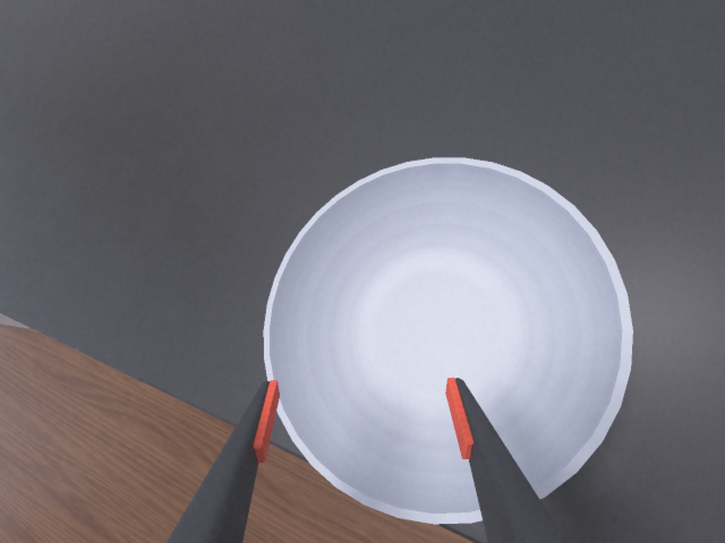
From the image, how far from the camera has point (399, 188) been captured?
18.4 centimetres

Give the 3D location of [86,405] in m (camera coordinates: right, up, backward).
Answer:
(-0.936, -0.456, -1.314)

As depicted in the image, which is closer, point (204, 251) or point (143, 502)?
point (204, 251)

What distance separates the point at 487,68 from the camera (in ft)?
0.728

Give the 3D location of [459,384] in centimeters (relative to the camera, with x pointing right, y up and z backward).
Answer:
(2.8, -3.2, -11.0)

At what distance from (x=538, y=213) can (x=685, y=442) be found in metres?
0.100

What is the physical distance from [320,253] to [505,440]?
115 millimetres

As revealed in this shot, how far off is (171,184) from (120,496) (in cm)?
128.1

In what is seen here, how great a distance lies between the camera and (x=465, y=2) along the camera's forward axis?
24.3cm

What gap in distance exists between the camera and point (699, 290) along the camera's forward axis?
0.155m

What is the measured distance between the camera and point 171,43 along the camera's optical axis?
34.5 cm

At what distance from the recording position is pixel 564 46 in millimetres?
209

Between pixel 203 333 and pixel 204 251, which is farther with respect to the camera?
pixel 204 251

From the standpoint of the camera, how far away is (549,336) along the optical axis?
15.9cm

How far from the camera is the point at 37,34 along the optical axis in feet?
1.474

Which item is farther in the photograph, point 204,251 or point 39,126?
point 39,126

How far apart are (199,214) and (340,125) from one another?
113 millimetres

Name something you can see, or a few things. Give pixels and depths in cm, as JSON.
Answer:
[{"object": "bowl", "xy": [440, 311], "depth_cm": 18.4}]
